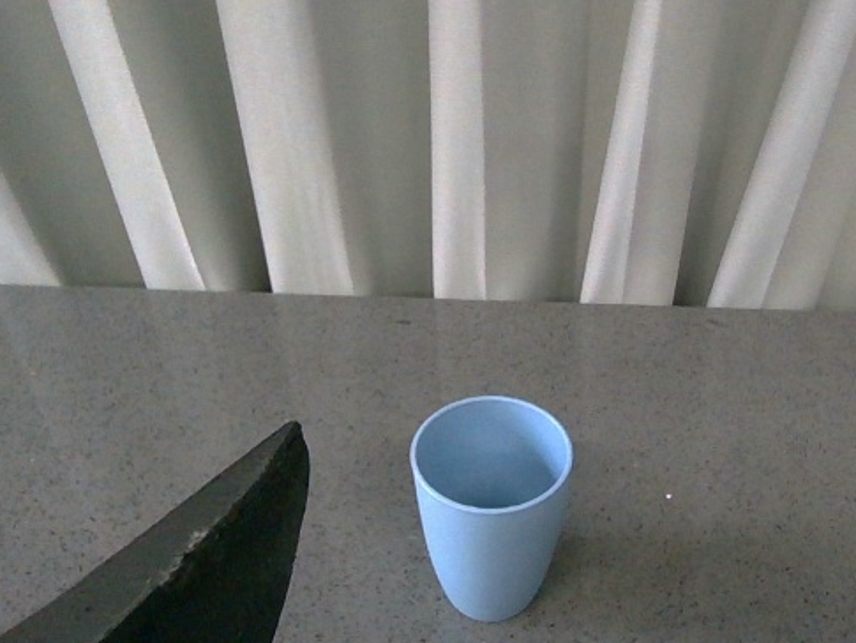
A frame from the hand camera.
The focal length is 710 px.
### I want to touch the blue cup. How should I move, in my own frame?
29 millimetres to the left, 202 millimetres down, 219 millimetres forward

